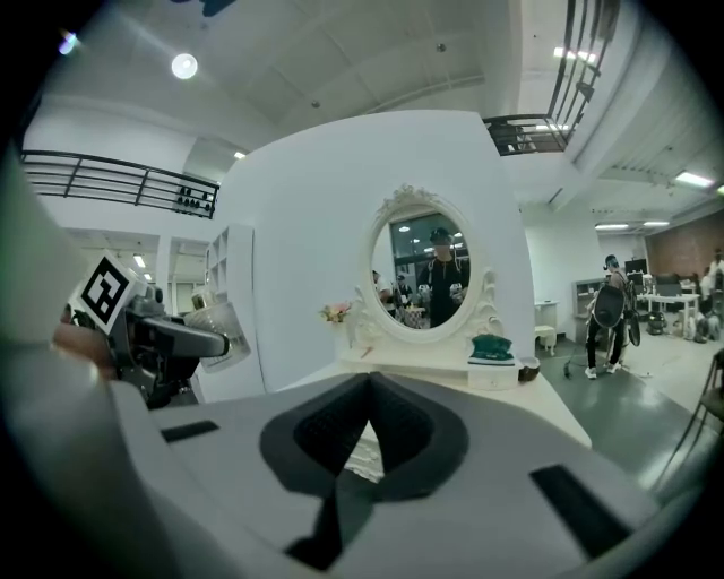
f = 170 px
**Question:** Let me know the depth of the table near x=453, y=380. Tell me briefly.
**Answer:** Somewhere near 576 millimeters.

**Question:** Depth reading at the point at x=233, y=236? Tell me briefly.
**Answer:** The depth is 1351 millimeters.

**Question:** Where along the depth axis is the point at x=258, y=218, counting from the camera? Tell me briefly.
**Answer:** 1508 millimeters.

